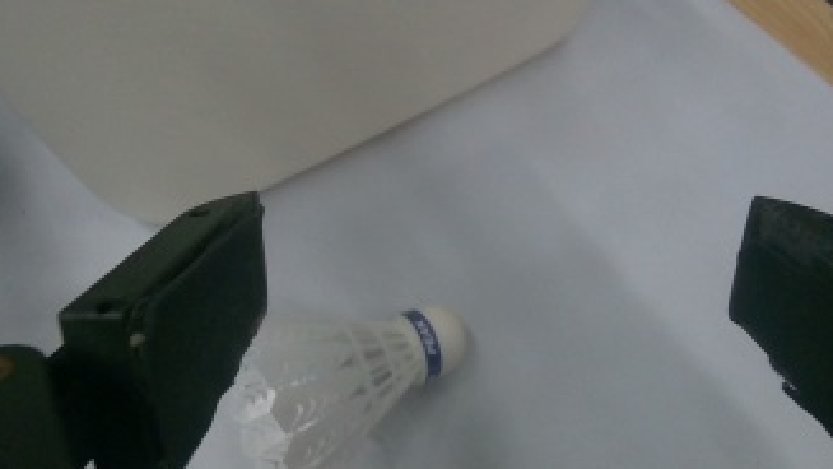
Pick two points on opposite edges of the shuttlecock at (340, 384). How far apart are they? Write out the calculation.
Actual size ≈ 4.1 cm
Endpoints: (286, 322), (375, 423)
Size in pixels = √((375 − 286)² + (423 − 322)²) = 135 px
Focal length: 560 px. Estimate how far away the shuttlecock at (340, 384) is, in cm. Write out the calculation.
Depth = focal length × actual size / size in pixels = 560 × 4.1 / 135 = 17.0 cm
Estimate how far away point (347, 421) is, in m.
0.158
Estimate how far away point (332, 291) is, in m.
0.218
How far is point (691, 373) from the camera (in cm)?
22.3
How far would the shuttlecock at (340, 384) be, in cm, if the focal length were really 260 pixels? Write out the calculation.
Depth = focal length × actual size / size in pixels = 260 × 4.1 / 135 = 7.9 cm
